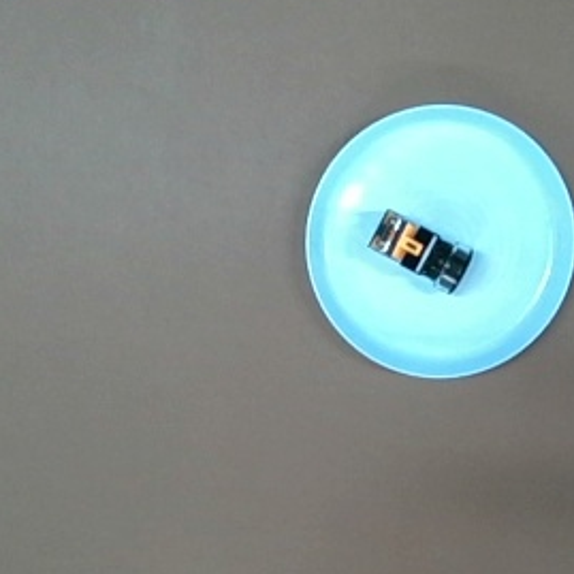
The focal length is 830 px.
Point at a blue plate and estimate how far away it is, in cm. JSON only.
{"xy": [457, 169], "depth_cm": 57.2}
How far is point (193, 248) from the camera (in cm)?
59.1
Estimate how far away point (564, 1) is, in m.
0.557
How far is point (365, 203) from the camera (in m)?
0.578
